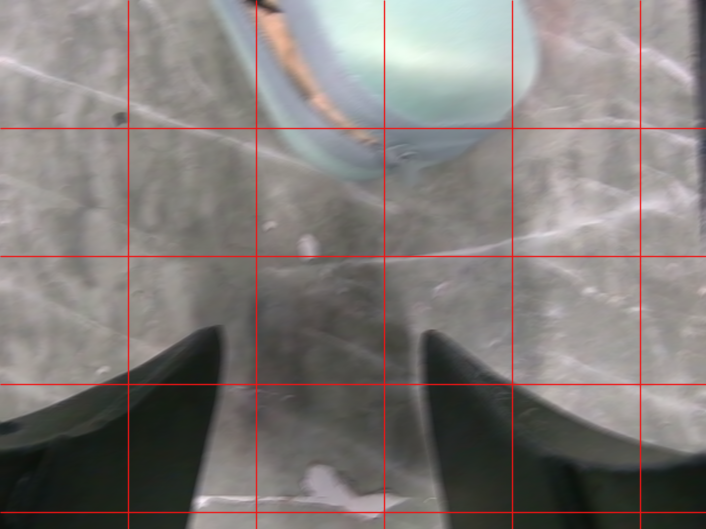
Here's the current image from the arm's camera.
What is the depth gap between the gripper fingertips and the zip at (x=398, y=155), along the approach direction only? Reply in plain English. Roughly 0.023 metres ahead of the tips.
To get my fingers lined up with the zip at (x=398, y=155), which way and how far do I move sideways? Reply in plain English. About 0.020 metres to the right.
